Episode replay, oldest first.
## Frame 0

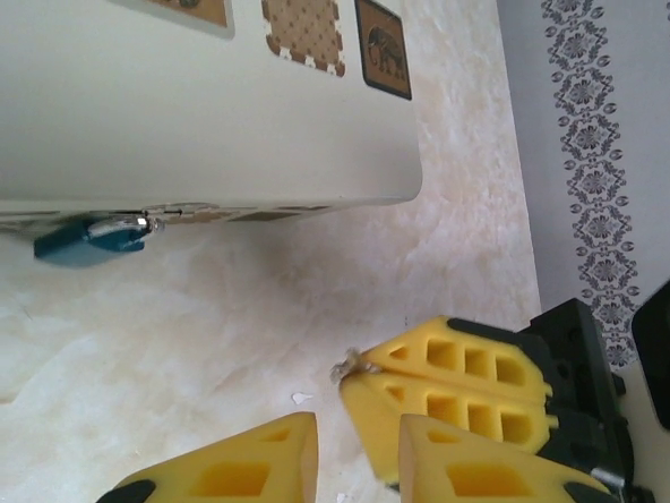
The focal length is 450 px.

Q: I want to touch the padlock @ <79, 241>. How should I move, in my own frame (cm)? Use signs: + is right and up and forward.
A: -8.9, 1.9, 6.1
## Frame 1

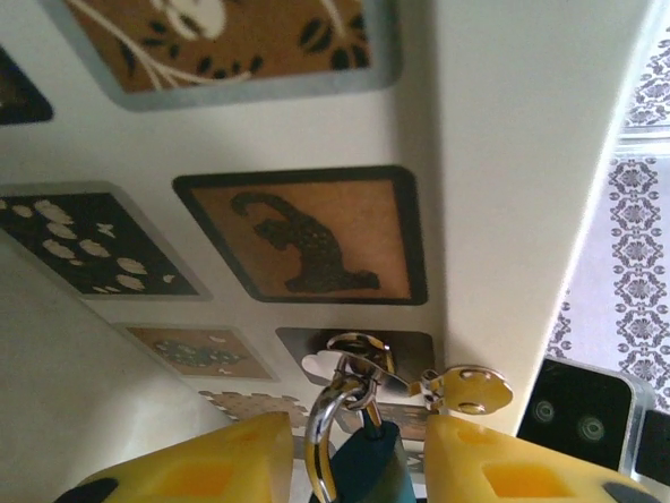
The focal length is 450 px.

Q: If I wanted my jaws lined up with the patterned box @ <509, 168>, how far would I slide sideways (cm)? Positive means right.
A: 1.5
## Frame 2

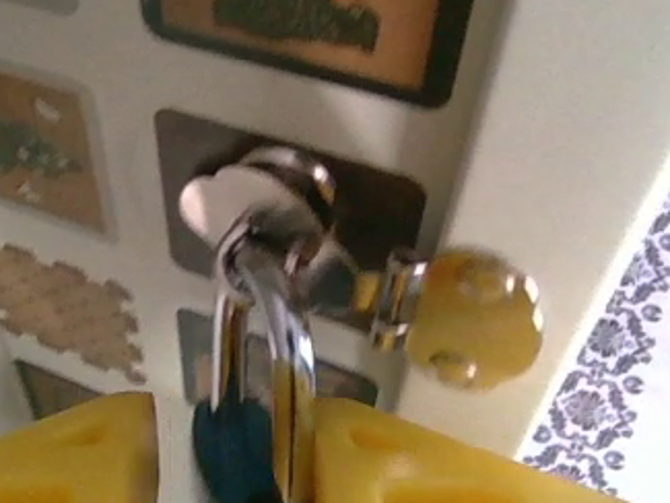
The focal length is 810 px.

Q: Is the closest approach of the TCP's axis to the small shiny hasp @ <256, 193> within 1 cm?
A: no
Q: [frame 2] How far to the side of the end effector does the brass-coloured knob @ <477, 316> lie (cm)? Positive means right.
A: 2.3
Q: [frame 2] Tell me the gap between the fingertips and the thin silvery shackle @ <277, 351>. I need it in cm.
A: 2.4
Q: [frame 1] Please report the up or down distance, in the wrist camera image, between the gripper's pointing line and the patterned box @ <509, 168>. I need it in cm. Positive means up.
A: 6.2
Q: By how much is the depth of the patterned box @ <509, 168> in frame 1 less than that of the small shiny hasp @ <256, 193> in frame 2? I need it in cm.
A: 3.6
